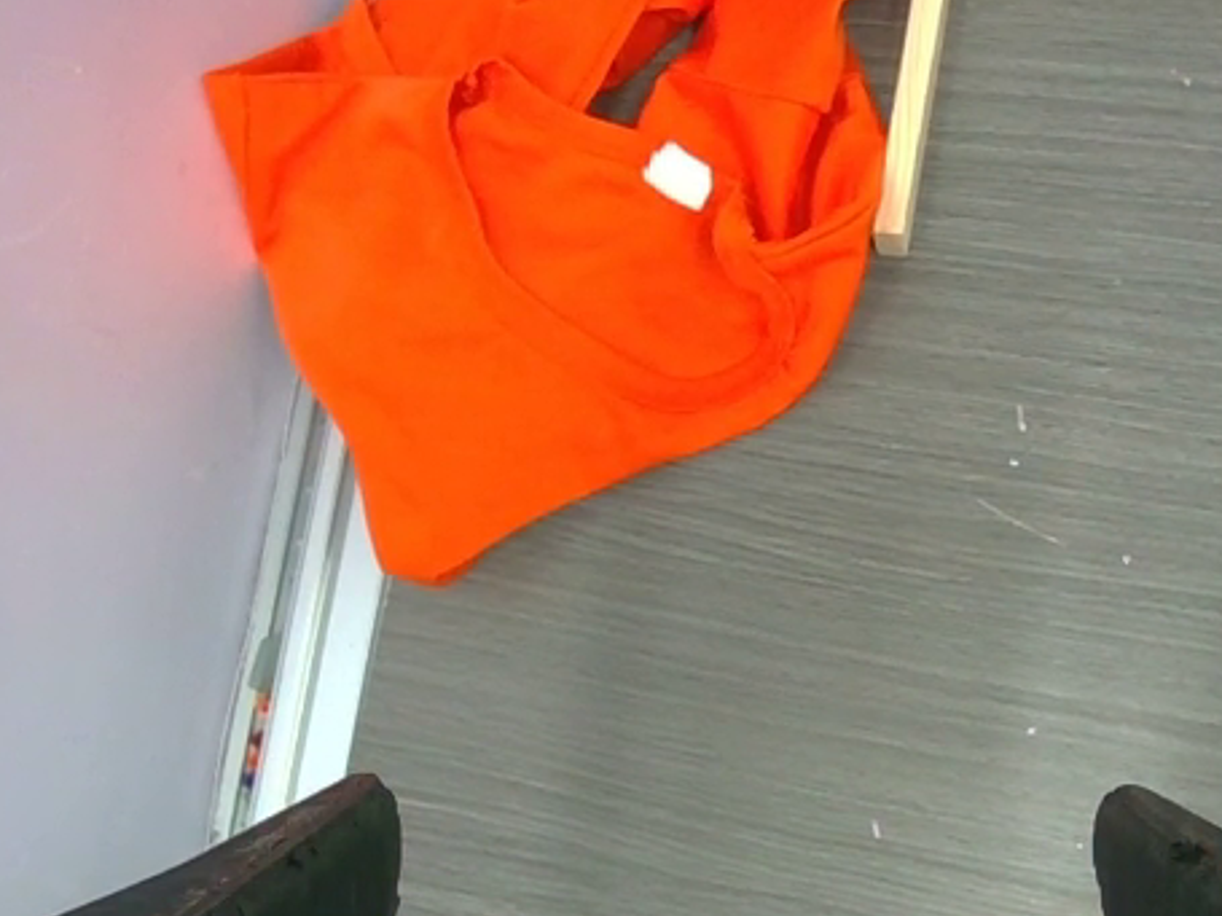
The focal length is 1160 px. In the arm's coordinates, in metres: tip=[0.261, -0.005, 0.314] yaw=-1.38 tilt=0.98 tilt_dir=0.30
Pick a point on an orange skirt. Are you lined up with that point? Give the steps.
Orange skirt: at (541, 272)
Spot straight below the gripper: (881, 747)
Error right in the picture ~ -0.125 m
Error up in the picture ~ 0.179 m
Picture right, in the arm's axes = (cos(yaw), sin(yaw)) = (cos(-1.38), sin(-1.38)) = (0.190, -0.982)
Picture up, in the arm's axes = (-sin(yaw), cos(yaw)) = (0.982, 0.190)
Move = error right * picture right + error up * picture up = -0.125 * (0.190, -0.982) + 0.179 * (0.982, 0.190) = (0.152, 0.157) m
Target = tip + move = (0.261, -0.005) + (0.152, 0.157) = (0.413, 0.152) m
Length of the move = sqrt(0.152**2 + 0.157**2) = 0.219 m
Lined up (within 0.02 m)? 0.219 >= 0.02, so no
